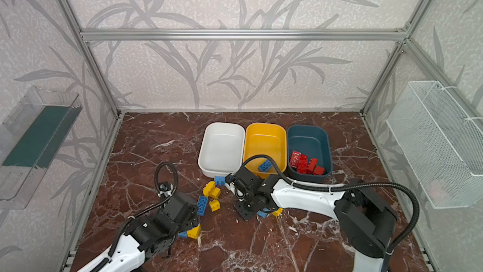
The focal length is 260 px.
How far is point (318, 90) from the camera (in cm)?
119.6
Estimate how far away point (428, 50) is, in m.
0.89
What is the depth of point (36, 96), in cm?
77.7
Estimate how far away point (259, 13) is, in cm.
92.5
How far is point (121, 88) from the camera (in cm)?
116.7
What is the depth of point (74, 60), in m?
0.96
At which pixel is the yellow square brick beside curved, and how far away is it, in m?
(214, 193), 0.945 m
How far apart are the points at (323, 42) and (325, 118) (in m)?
0.35
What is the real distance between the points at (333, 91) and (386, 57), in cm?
24.2
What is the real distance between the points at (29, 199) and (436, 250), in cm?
119.2
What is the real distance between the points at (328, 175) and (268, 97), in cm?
44.3
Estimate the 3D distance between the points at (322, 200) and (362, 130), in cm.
75.6
